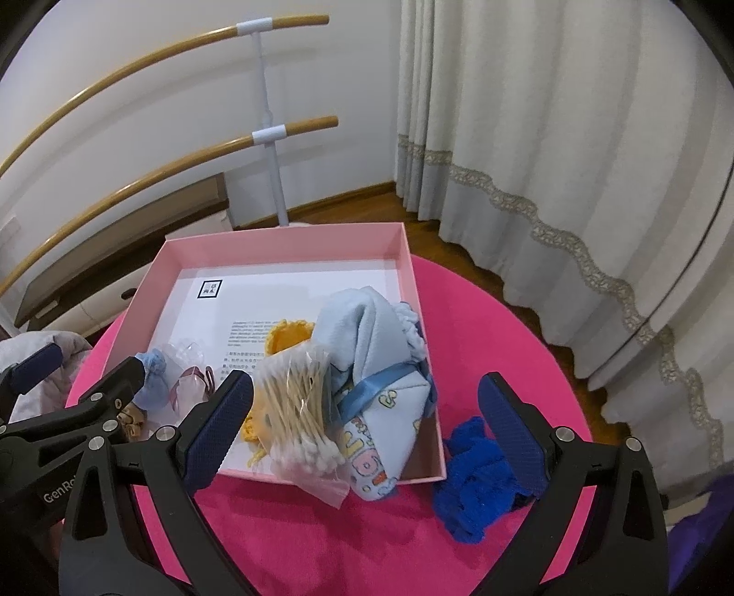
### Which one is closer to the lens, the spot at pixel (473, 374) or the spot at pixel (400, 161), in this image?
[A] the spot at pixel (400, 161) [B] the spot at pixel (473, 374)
B

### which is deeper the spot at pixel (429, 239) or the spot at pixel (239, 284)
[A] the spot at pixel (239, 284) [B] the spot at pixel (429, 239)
B

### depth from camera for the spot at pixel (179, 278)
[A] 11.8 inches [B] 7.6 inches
A

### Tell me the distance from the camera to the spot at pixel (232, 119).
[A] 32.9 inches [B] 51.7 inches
A

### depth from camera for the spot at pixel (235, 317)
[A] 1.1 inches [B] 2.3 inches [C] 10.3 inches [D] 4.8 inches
C

